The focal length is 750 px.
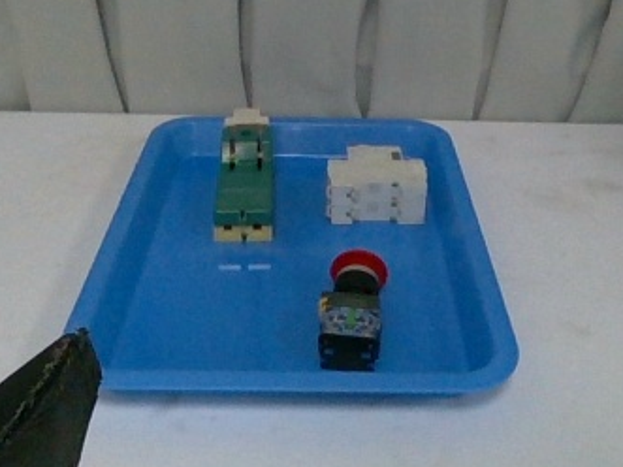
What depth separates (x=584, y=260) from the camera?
55.7 cm

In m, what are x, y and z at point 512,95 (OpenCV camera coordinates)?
(0.197, -0.135, 0.723)

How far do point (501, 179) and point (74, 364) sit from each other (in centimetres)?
59.6

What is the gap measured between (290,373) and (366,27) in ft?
1.243

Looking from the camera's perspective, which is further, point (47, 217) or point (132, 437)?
point (47, 217)

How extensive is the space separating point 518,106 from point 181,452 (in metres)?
0.485

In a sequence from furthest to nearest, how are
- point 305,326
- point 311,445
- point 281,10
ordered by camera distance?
point 281,10
point 305,326
point 311,445

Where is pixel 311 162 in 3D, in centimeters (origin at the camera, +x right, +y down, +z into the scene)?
(0.0, -6.3, 66.6)

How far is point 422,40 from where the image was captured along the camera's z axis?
68.3cm

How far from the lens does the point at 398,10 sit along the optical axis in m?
0.661

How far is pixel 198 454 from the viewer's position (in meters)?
0.412

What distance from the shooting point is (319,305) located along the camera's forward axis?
0.466m

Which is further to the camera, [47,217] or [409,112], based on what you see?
[409,112]

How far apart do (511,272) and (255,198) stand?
0.641 ft

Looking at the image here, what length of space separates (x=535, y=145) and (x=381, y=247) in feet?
0.755

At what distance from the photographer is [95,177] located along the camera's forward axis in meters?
0.646

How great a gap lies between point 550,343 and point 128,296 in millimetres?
277

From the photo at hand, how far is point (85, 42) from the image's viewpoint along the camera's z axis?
686 millimetres

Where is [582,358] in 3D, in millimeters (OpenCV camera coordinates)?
(170, 78, 474)

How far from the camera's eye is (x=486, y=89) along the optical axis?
72.6cm

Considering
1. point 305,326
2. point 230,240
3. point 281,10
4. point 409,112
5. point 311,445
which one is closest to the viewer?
point 311,445

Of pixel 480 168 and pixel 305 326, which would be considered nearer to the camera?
pixel 305 326

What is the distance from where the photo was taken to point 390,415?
1.428 ft
